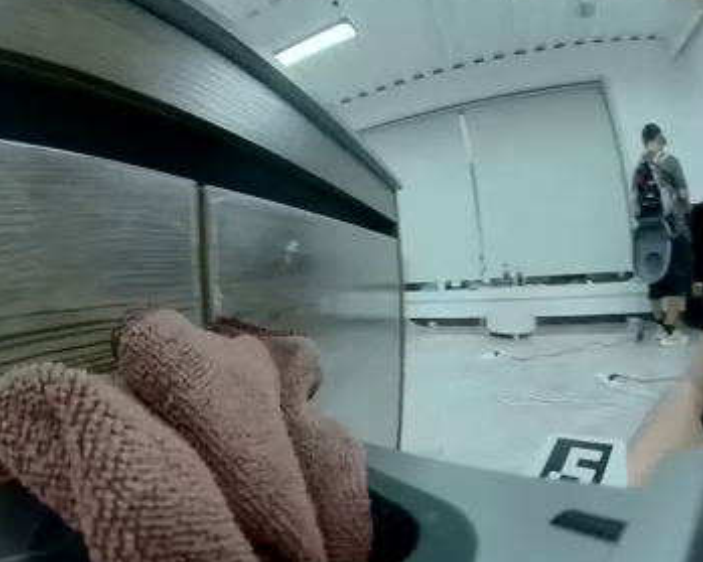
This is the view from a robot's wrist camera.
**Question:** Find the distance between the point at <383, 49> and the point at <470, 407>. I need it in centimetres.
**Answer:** 320 cm

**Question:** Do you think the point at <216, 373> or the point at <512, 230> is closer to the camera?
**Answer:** the point at <216, 373>

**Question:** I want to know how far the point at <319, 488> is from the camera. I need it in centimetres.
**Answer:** 8 cm

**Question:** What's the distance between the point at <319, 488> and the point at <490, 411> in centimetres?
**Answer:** 149 cm

